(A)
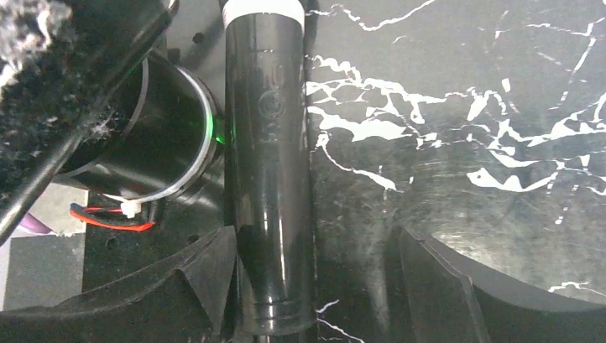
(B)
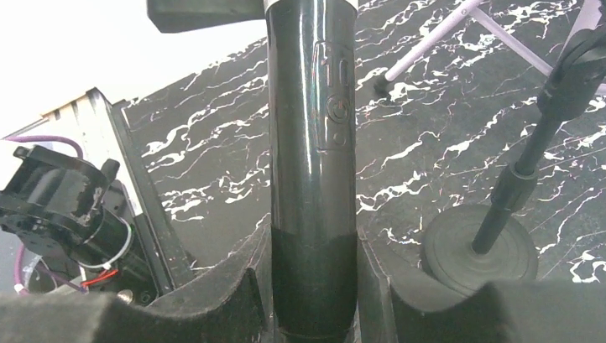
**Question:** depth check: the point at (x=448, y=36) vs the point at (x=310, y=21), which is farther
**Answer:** point at (x=448, y=36)

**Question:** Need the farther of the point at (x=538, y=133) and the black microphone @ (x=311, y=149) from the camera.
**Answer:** point at (x=538, y=133)

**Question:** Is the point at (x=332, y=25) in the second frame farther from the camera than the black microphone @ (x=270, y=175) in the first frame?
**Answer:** No

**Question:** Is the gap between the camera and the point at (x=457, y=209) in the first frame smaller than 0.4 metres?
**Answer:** Yes

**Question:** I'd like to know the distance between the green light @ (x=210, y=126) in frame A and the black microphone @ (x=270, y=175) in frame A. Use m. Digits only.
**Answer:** 0.036

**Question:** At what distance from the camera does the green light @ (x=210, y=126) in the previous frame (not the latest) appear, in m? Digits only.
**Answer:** 0.163

